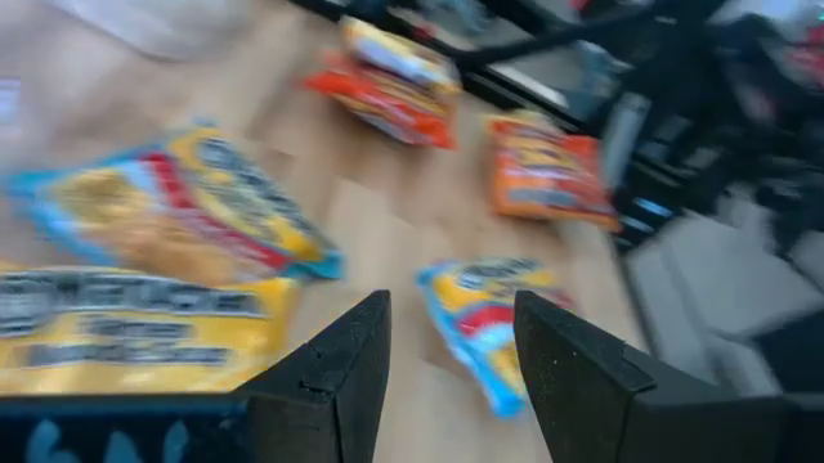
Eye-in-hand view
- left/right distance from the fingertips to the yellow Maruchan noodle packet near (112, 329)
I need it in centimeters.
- Left 12.6 centimeters
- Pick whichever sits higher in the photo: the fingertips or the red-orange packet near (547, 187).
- The red-orange packet near (547, 187)
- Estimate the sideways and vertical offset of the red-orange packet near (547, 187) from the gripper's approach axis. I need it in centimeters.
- Right 12.1 centimeters, down 4.1 centimeters
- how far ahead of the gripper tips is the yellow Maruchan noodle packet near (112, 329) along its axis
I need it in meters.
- About 0.039 meters
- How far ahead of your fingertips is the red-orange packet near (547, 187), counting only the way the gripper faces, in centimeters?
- About 31.3 centimeters
